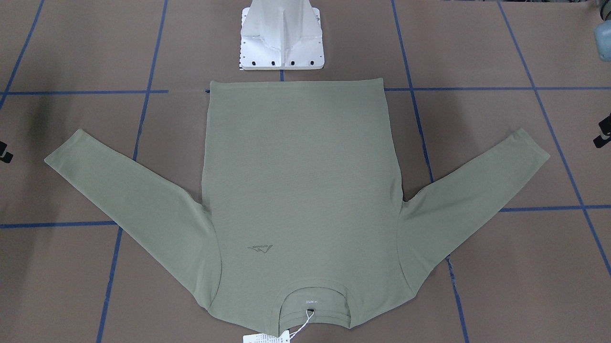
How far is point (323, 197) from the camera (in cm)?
85.6
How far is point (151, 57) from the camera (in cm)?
102.3
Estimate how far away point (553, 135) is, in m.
0.974
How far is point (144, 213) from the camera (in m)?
0.820
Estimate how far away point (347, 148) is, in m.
0.921
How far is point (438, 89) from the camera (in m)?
1.028
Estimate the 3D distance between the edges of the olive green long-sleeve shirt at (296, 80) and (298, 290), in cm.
60.7
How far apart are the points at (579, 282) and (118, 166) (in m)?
1.189
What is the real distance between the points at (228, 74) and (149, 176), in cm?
39.1
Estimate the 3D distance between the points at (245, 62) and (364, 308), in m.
0.774
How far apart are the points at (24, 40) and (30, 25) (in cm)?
6.9
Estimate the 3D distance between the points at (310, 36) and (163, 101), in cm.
49.8
